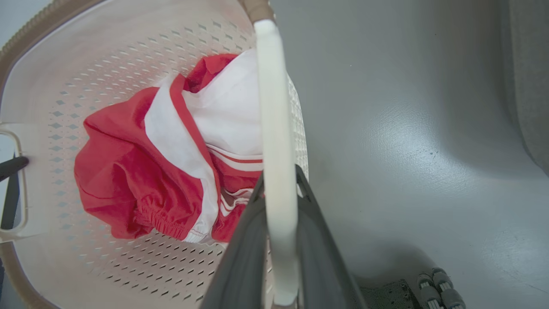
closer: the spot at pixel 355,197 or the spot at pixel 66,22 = the spot at pixel 66,22
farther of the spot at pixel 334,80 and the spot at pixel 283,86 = the spot at pixel 334,80
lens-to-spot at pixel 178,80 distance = 19.6 cm
